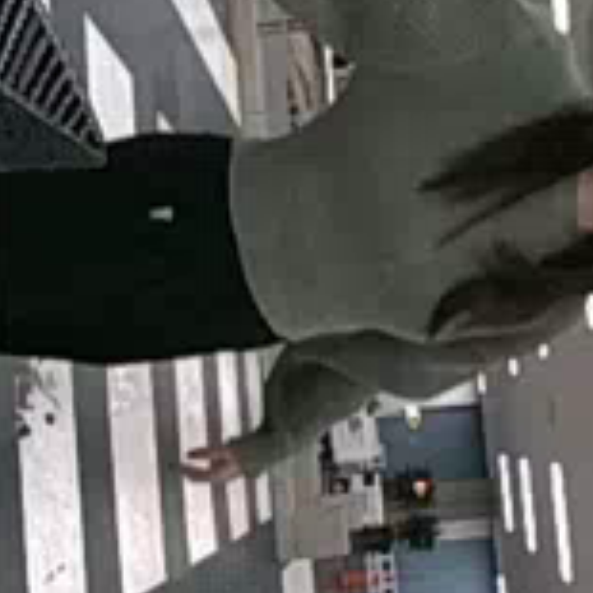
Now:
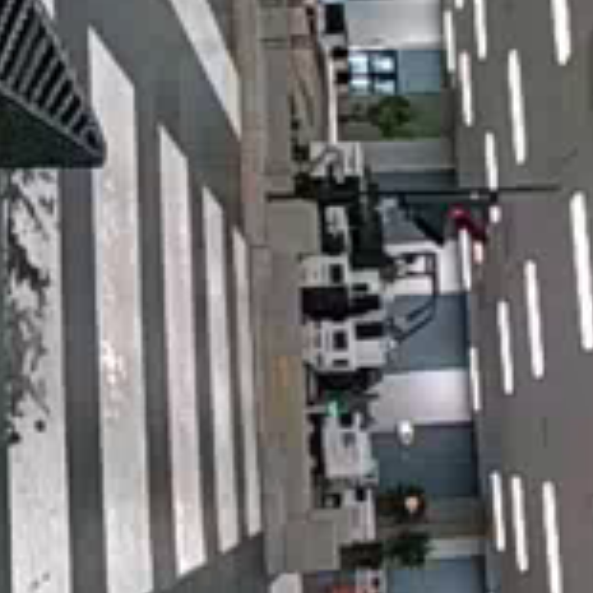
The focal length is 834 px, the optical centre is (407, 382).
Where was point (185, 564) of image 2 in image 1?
[197, 552]
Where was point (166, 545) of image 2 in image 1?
[177, 534]
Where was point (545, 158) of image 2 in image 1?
hidden
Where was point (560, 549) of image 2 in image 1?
[569, 527]
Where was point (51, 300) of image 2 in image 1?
hidden
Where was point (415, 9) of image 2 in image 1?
out of view
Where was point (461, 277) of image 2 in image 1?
hidden
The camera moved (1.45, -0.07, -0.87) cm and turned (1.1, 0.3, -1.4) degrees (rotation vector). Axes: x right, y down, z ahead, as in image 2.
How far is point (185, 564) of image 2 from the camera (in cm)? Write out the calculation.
In image 1: (197, 552)
Lens distortion: small
With the camera's turn undone = (197, 552) rotated by (-1.1, -0.3, 1.4) degrees = (187, 564)
Parallax in x = 187 - 185 = 2 px, too small to triangulate
Depth ≈ 408.1 cm
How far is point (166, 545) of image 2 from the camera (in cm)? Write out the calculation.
In image 1: (177, 534)
Lens distortion: small
With the camera's turn undone = (177, 534) rotated by (-1.1, -0.3, 1.4) degrees = (168, 545)
Parallax in x = 168 - 166 = 2 px, too small to triangulate
Depth ≈ 380.0 cm
